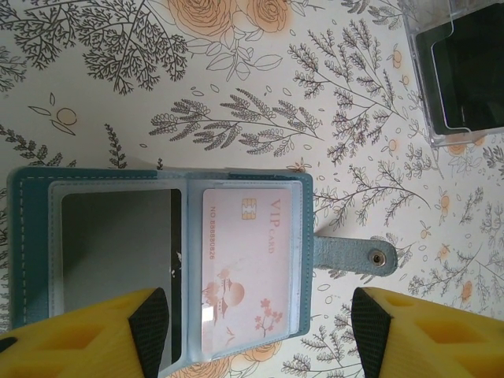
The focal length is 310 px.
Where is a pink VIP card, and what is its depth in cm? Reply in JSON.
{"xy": [246, 294], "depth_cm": 16.7}
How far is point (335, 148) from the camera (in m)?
0.21
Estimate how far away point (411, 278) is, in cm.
26.4
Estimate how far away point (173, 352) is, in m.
0.15
